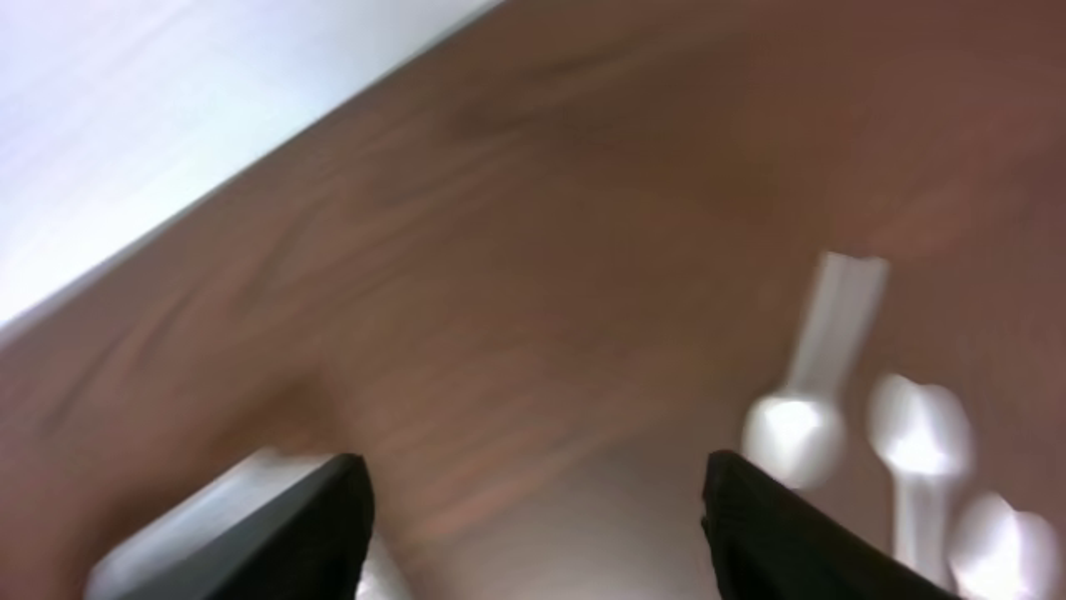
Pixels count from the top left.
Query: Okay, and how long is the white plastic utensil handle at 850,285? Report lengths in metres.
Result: Around 0.10m
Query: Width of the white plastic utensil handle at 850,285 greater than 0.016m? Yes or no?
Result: Yes
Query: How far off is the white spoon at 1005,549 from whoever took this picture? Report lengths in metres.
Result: Around 0.33m
